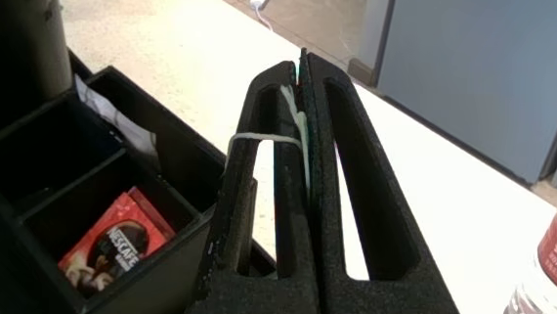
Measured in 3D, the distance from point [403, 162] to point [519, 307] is 0.17 metres.
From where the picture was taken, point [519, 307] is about 0.41 metres away.
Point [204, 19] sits 0.72 metres from the camera.
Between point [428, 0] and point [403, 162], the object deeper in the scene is point [428, 0].
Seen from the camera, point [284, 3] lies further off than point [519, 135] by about 0.90 metres.
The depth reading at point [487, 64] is 1.63 metres.
